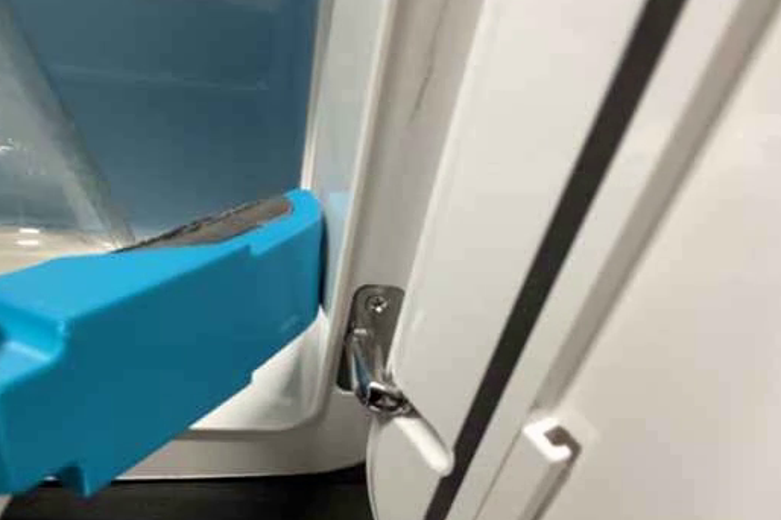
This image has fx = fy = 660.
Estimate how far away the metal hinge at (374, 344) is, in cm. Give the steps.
Physical span ≈ 2.9 cm
Opposite edges: (371, 286), (379, 413)
Span in the image = sqrt((379 - 371)^2 + (413 - 286)^2) = 127 px
Depth = focal length * physical span / span in the image = 660 * 2.9 / 127 = 15.1 cm
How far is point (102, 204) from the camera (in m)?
0.241
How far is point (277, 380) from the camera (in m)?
0.191
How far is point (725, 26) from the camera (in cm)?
7.1
